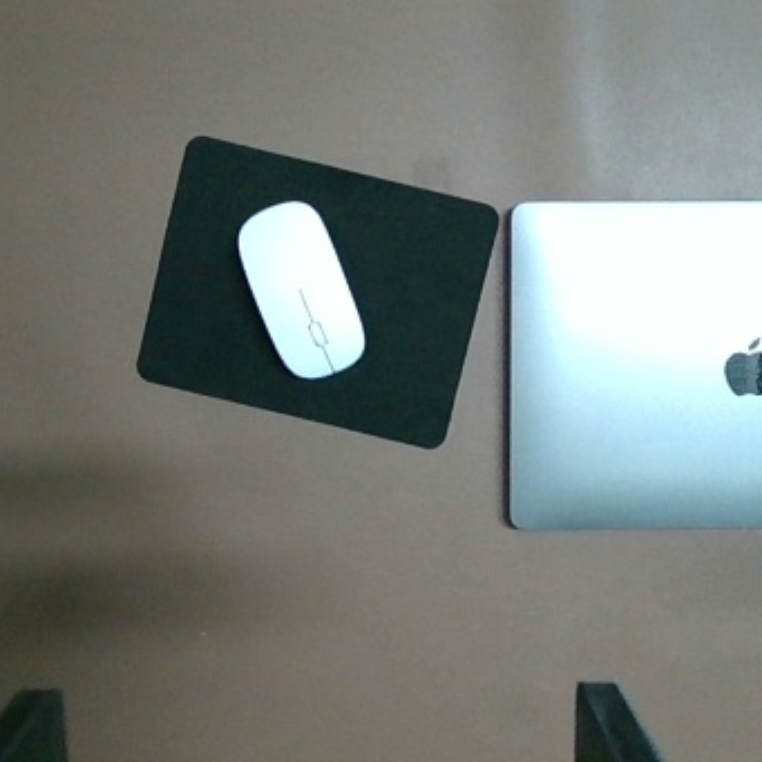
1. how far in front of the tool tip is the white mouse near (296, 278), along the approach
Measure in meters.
Roughly 0.380 m ahead of the tips.
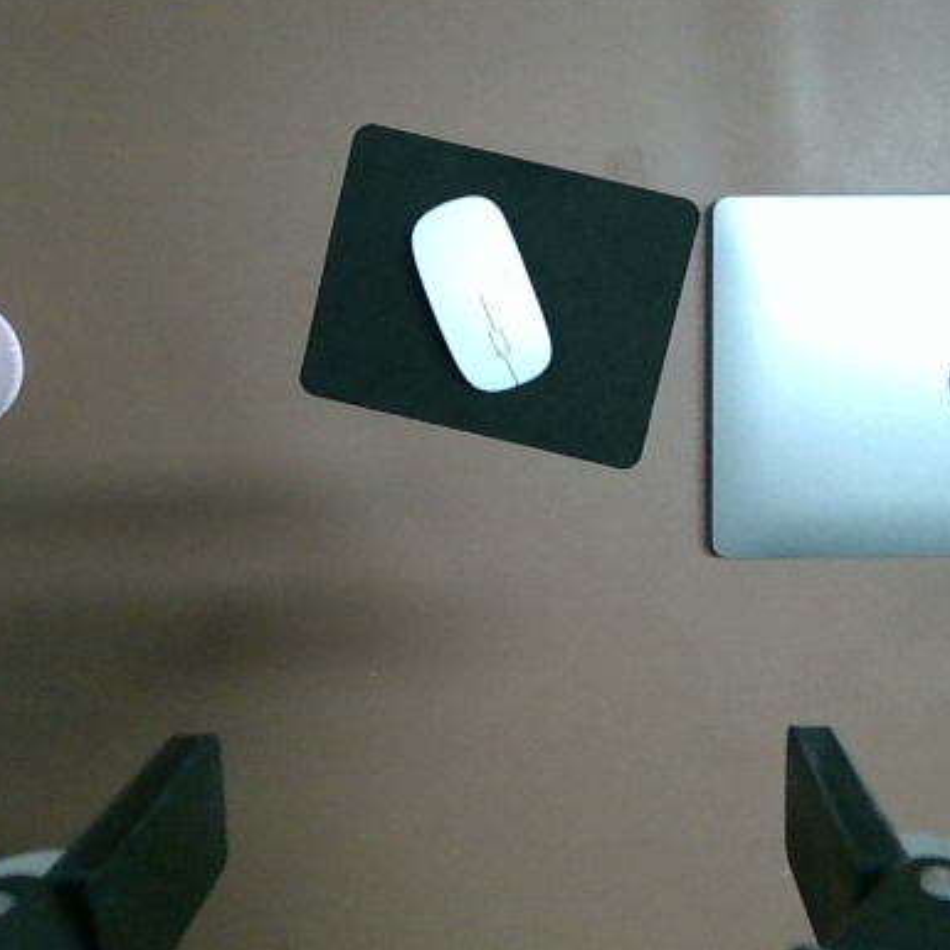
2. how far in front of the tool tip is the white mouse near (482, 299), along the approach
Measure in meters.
Roughly 0.379 m ahead of the tips.
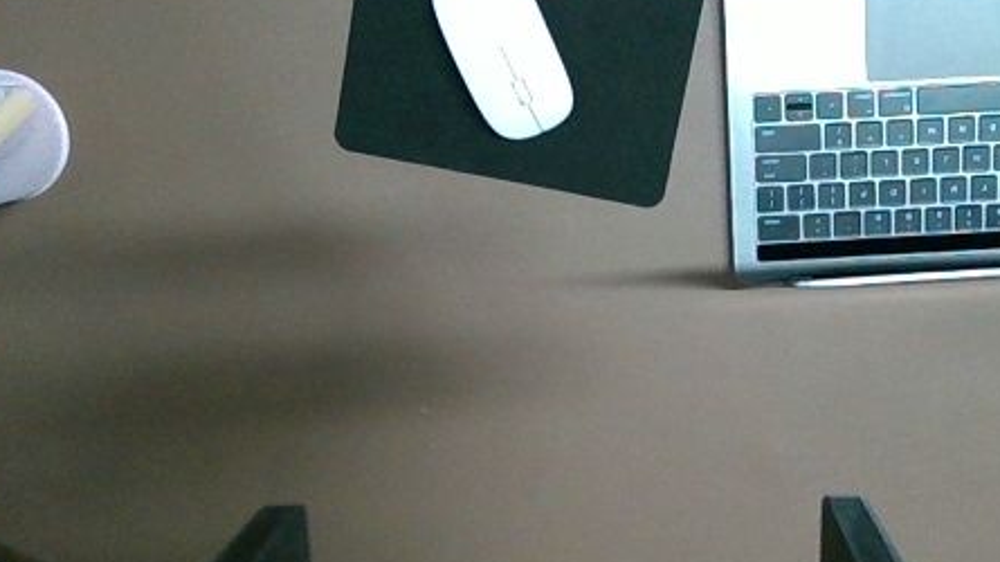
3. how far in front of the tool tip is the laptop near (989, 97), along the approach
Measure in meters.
Roughly 0.368 m ahead of the tips.
